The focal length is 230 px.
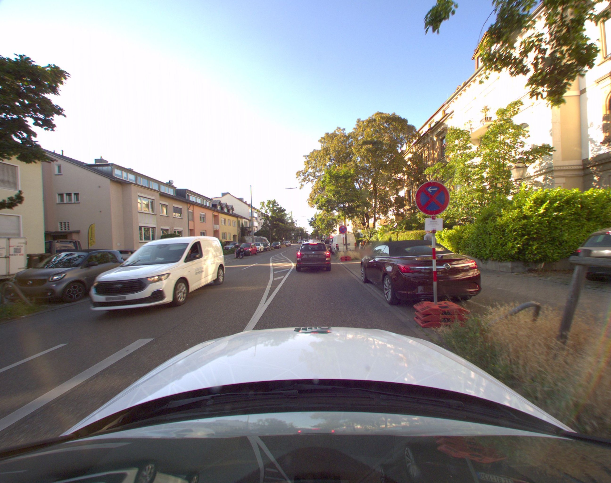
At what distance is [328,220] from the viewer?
117ft

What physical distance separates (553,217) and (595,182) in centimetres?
793

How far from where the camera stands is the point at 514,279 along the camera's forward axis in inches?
278

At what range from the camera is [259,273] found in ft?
36.2

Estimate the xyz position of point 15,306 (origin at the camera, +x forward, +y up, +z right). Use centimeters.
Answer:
(572, -164, -737)

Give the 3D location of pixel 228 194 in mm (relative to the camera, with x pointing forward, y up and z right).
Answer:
(68062, 13302, -24284)

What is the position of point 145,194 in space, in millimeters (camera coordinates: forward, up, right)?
(24579, 4870, -17636)

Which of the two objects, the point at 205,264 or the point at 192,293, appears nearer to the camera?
the point at 192,293

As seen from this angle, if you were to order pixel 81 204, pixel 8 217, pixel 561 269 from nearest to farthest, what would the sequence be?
pixel 561 269
pixel 8 217
pixel 81 204

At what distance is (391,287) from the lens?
5.02 meters

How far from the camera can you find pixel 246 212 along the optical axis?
68058mm

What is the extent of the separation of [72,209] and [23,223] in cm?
758

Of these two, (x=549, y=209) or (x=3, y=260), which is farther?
(x=3, y=260)

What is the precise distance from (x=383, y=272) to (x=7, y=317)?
29.3ft

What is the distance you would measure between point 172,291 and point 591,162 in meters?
19.2

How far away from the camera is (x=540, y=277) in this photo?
23.1 ft

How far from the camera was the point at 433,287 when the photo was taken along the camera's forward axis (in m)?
4.21

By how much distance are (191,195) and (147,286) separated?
3645 centimetres

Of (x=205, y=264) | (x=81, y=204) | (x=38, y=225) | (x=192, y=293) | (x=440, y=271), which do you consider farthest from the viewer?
(x=81, y=204)

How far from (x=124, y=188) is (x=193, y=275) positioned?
22704mm

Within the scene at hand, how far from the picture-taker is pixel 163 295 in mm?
5435

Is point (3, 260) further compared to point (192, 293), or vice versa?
point (3, 260)

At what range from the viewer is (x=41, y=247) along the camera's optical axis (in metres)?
15.8
